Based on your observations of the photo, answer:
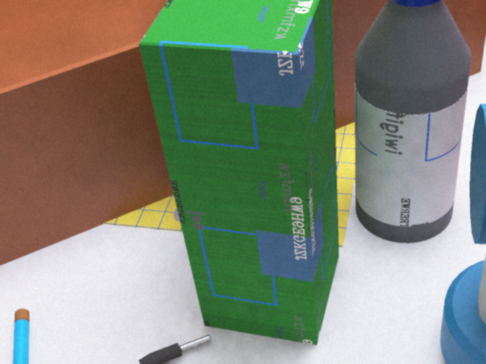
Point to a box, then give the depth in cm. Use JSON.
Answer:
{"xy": [251, 156], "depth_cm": 32.8}

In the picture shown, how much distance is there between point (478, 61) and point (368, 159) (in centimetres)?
19.2

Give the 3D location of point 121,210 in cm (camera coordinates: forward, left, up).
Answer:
(50.0, 8.0, -1.9)

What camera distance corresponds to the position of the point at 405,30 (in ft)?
1.231

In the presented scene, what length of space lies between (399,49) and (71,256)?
24.4cm

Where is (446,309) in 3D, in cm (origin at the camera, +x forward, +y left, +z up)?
(38.3, -10.3, -6.5)

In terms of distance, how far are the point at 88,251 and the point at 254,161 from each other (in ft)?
0.636

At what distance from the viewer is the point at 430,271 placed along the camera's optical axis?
0.443 metres

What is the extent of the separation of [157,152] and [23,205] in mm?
89

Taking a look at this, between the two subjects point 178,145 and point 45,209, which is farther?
point 45,209

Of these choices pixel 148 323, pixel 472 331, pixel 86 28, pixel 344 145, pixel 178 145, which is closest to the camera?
pixel 178 145

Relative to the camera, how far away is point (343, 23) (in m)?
0.489

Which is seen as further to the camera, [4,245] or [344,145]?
[344,145]

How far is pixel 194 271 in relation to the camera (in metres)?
0.397

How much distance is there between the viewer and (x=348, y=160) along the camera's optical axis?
520 mm

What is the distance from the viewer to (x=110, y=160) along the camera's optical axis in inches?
18.56

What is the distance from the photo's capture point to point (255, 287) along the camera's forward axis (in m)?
0.391

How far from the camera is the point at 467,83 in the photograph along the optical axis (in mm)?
400
